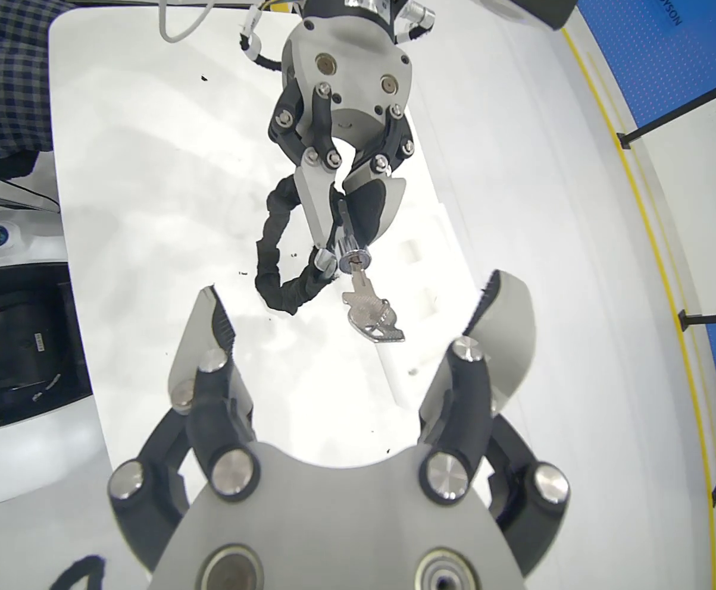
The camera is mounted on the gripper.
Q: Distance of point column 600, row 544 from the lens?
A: About 1475 millimetres.
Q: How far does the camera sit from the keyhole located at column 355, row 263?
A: About 162 millimetres.
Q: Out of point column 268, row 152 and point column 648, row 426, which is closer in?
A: Point column 268, row 152.
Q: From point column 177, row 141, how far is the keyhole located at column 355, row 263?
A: About 417 millimetres.
